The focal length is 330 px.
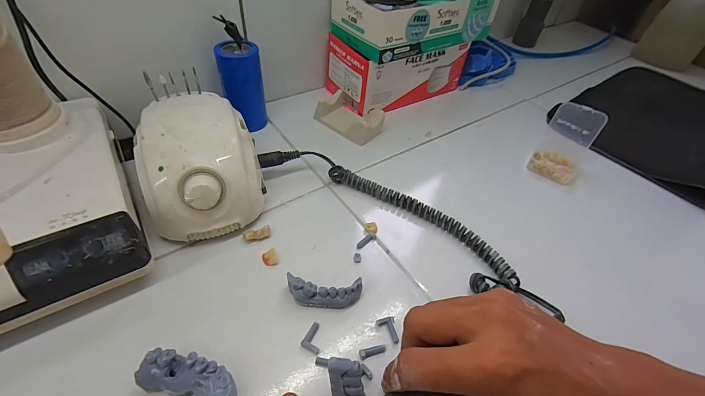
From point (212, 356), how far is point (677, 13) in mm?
969

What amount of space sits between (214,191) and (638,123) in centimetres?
62.9

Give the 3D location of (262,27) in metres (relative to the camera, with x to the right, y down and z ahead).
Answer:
(-0.142, -0.268, 0.515)

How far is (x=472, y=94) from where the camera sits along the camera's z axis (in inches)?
22.58

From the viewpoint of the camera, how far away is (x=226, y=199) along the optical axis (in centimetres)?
29.7

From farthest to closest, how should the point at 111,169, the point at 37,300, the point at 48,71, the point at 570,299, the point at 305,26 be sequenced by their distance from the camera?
the point at 570,299 → the point at 305,26 → the point at 48,71 → the point at 111,169 → the point at 37,300

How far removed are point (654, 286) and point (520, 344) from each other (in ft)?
1.50

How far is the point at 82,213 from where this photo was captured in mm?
244

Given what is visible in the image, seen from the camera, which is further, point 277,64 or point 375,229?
point 277,64

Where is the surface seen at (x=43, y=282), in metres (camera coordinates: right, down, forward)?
(-0.212, 0.058, 0.225)

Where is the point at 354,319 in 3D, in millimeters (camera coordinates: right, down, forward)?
(2, 102, 276)

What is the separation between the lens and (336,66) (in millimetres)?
470

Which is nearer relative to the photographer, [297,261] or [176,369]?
[176,369]

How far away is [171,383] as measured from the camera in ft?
0.74

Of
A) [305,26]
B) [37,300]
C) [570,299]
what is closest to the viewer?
[37,300]

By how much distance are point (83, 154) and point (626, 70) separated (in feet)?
2.83

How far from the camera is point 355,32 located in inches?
16.19

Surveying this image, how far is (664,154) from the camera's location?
1.451 feet

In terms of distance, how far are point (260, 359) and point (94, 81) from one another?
1.161 ft

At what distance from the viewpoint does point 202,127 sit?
0.998ft

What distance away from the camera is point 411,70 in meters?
0.46

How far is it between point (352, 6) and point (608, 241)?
506 millimetres
